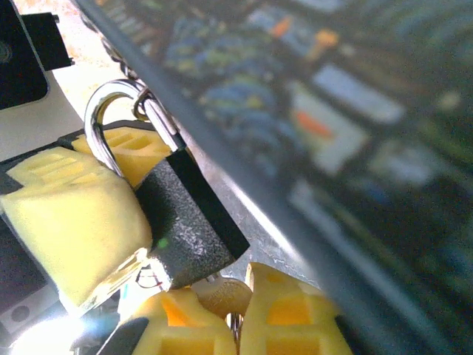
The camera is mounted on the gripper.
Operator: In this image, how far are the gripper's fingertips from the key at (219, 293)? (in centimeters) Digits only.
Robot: 2.0
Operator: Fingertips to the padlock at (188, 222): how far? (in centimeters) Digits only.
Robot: 3.9
